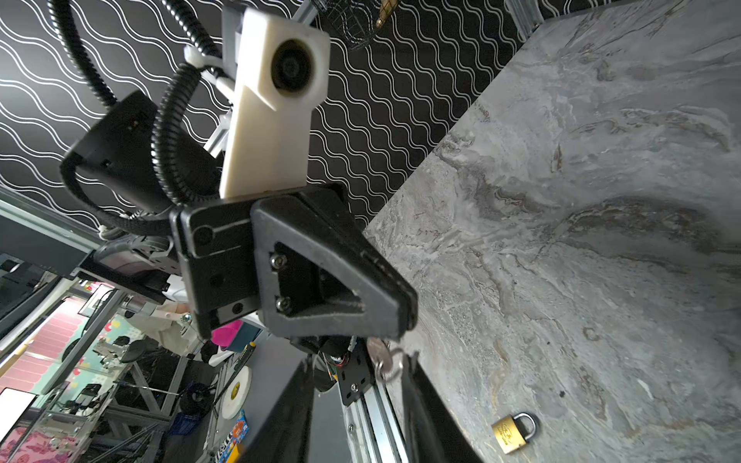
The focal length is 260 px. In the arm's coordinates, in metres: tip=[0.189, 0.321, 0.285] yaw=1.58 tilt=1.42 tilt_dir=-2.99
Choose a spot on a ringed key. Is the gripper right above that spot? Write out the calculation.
Ringed key: pixel (378, 355)
Where the gripper would land: below the picture
Error right in the picture ≈ -0.204 m
Error up in the picture ≈ 0.172 m
Picture right, in the arm's axes = (cos(yaw), sin(yaw)) = (cos(1.58), sin(1.58)) = (-0.009, 1.000)
Picture up, in the arm's axes = (-sin(yaw), cos(yaw)) = (-1.000, -0.009)
Move = error right × picture right + error up × picture up = -0.204 × (-0.009, 1.000) + 0.172 × (-1.000, -0.009) = (-0.170, -0.206) m
Goal = tip + move = (0.189, 0.321) + (-0.170, -0.206) = (0.019, 0.115) m
Distance to move = √((-0.170)² + (-0.206)²) = 0.267 m
Lined up (within 0.02 m)? 0.267 ≥ 0.02, so no
